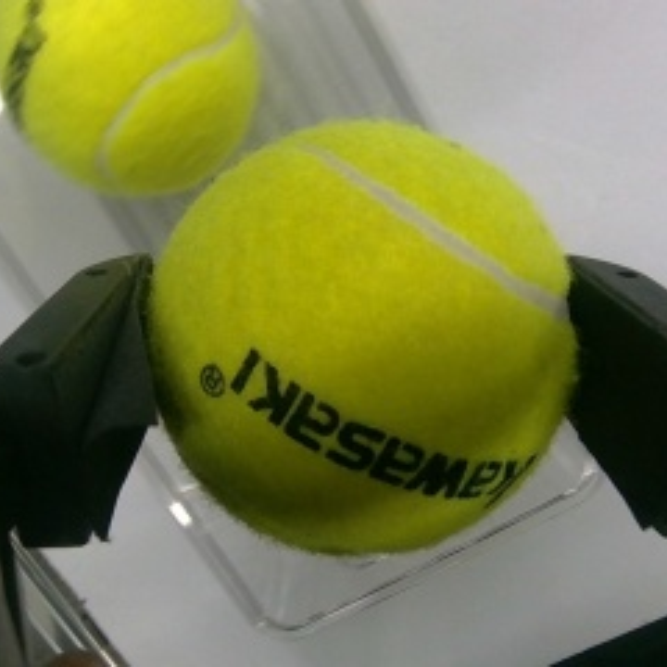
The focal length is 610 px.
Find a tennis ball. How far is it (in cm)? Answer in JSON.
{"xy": [362, 343], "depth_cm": 6.4}
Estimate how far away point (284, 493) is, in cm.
7.2
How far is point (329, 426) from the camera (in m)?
0.07
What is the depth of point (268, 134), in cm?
19.7
